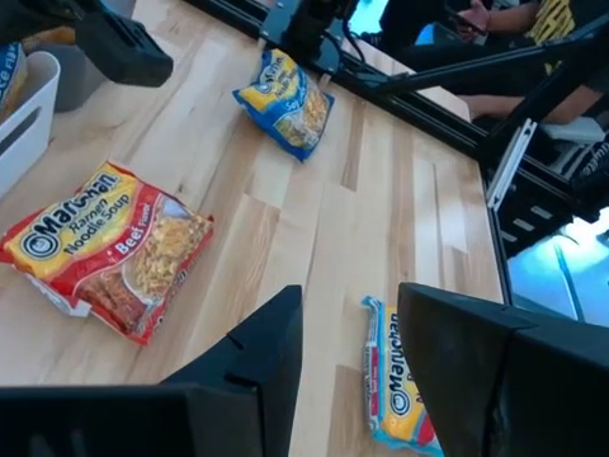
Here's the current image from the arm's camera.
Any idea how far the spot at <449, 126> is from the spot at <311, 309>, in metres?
0.483 m

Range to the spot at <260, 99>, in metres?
0.471 m

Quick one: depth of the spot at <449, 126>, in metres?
0.718 m

